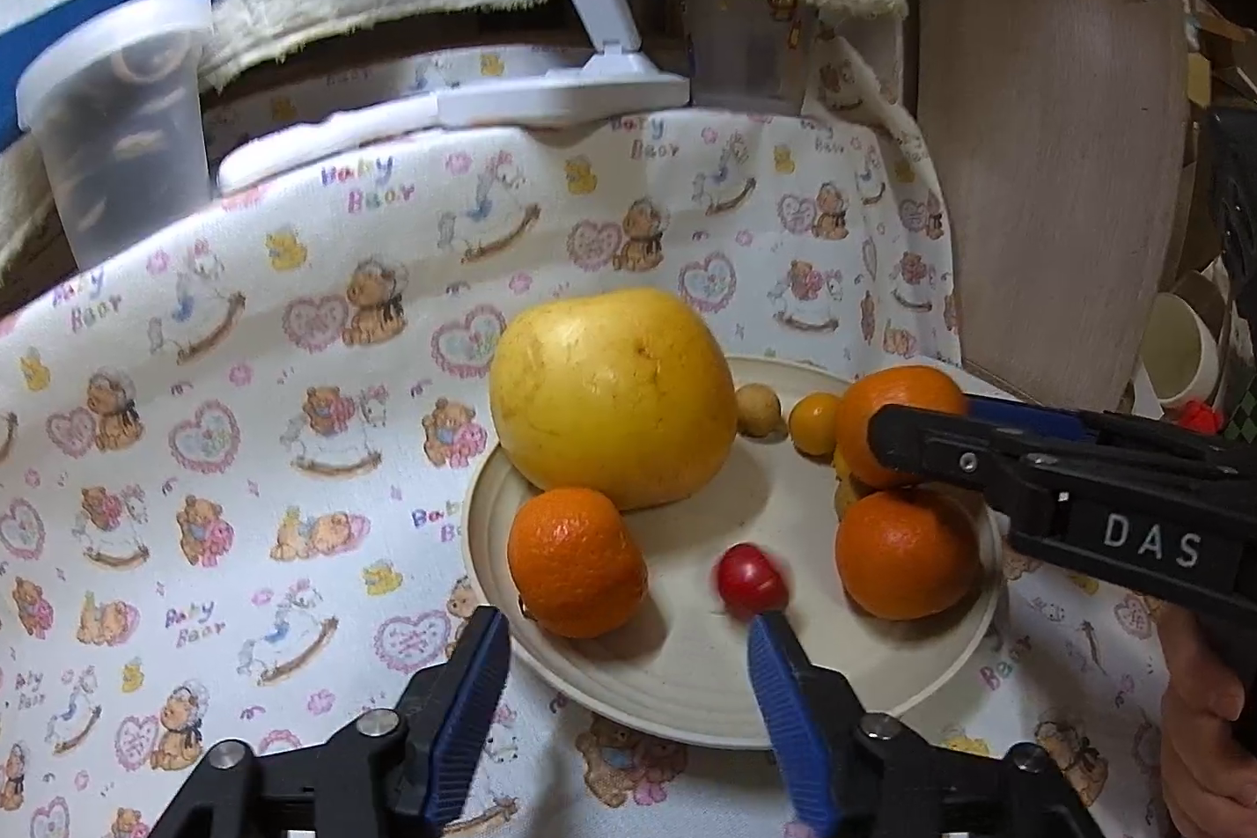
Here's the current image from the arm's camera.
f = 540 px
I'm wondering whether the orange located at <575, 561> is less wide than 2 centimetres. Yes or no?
no

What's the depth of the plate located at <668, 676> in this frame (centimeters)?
Looking through the camera, the plate located at <668, 676> is about 15.6 centimetres away.

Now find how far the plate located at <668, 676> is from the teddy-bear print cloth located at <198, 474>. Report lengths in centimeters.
The real-world distance between the teddy-bear print cloth located at <198, 474> and the plate located at <668, 676> is approximately 21.8 centimetres.

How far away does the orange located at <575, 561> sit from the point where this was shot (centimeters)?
Measured from the camera, the orange located at <575, 561> is 14.7 centimetres away.

